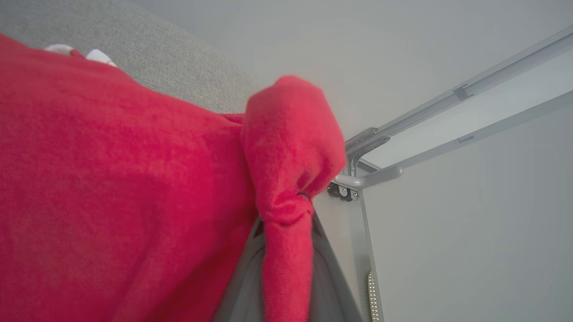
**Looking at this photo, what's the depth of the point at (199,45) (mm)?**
258

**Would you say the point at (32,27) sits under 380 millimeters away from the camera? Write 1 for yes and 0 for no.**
1

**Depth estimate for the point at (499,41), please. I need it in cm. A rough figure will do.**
50

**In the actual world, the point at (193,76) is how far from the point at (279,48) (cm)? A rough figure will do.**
36

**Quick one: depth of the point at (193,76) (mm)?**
229

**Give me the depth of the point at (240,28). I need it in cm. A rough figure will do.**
50

